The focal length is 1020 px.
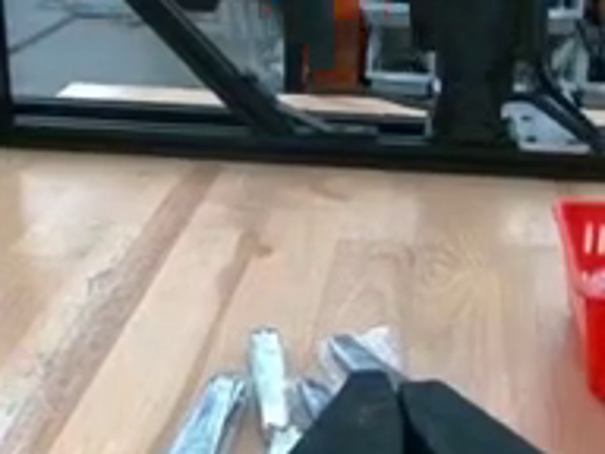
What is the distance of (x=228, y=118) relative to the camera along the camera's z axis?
76.2 cm

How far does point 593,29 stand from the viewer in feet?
7.455

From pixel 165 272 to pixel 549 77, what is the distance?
315 mm

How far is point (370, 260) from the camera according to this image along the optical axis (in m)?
0.585

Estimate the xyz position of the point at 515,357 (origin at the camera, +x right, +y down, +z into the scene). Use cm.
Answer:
(10.1, 6.2, 48.6)

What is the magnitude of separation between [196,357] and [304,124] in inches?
11.49

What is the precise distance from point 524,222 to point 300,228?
14.1 centimetres

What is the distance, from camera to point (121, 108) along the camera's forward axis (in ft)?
2.546

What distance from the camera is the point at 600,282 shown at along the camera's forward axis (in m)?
0.464

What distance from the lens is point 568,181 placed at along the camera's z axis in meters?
0.703

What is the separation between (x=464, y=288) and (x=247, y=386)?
15.2 cm

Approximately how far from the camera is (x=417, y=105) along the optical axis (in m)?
0.786

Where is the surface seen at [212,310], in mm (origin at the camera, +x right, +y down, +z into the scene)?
(-46, 43, 525)

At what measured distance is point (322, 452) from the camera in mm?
82

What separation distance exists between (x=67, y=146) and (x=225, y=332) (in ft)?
0.997

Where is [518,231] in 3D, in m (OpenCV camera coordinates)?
(0.132, 0.003, 0.626)

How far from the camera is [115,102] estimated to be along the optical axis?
0.794 m

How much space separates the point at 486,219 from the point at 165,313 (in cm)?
22.7
